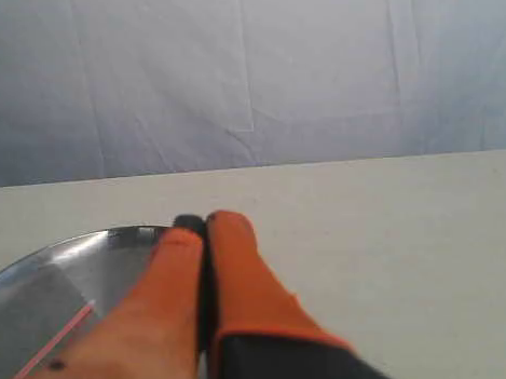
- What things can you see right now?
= I see a round metal dish, a thin red stick-like item, a pale tabletop, a light grey sheet behind it, and my orange and black gripper.
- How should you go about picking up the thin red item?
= Close the gripper gently around its narrow sides and lift it straight up so it clears the rim of the dish.
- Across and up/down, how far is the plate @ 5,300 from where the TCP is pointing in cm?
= left by 18.3, down by 26.2
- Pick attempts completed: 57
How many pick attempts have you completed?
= 57 pick attempts
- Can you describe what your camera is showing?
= My blurry orange and black gripper is in front of a pale table, with a shiny metal dish holding a thin red item on the left and a light grey sheet in the background.
